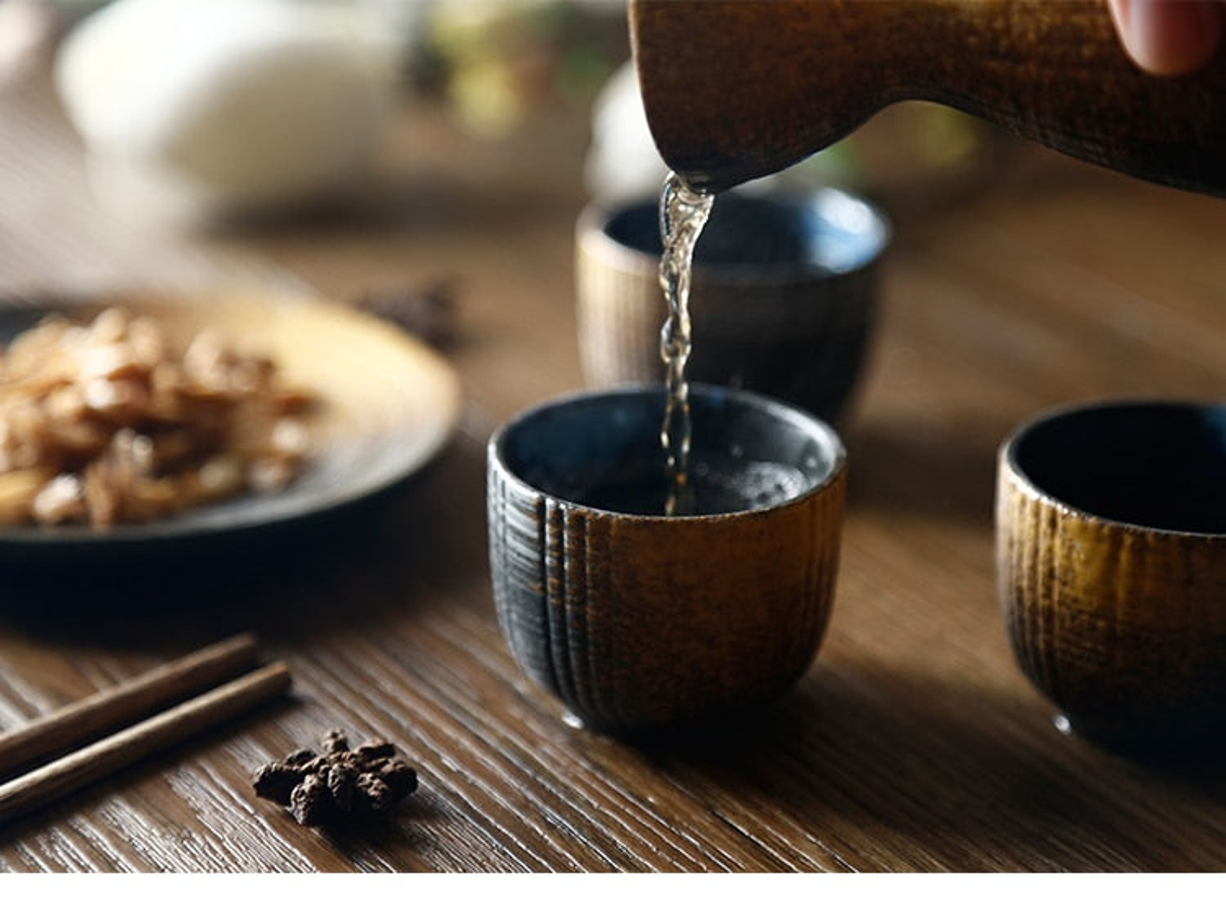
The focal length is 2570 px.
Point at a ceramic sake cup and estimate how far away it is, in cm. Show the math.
Position in the image: (654, 568)
Edges: (494, 574), (841, 532)
Span in pixels = √((841 - 494)² + (574 - 532)²) = 350 px
Real span ≈ 5.5 cm
Distance = focal length · real span / span in pixels = 2570 · 5.5 / 350 = 40.4 cm
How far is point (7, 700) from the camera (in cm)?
42.9
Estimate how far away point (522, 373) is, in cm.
56.7
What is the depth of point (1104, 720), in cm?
40.8
